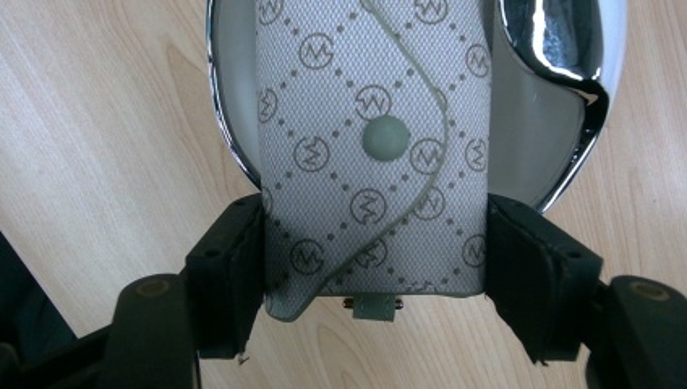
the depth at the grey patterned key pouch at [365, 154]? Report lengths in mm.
81 mm
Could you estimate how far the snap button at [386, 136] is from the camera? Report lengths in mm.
80 mm
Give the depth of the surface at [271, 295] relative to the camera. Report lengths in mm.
88 mm
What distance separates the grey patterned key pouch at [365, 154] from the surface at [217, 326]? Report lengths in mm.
48 mm
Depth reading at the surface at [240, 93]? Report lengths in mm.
130 mm
